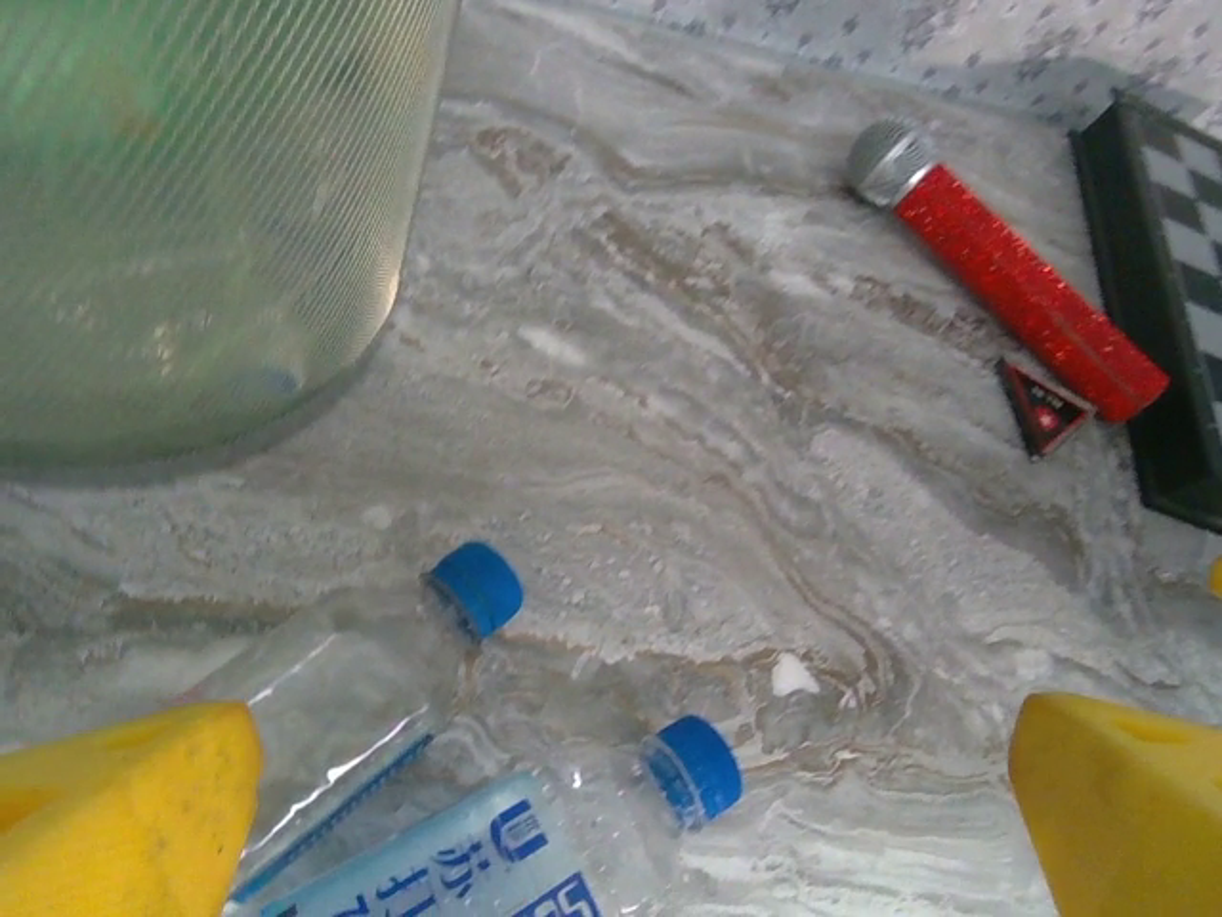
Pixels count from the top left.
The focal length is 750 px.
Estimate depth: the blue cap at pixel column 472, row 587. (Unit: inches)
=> 9.6 in.
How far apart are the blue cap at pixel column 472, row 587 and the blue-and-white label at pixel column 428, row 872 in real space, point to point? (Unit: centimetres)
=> 8.3 cm.
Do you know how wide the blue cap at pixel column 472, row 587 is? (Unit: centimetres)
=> 2.2 cm.
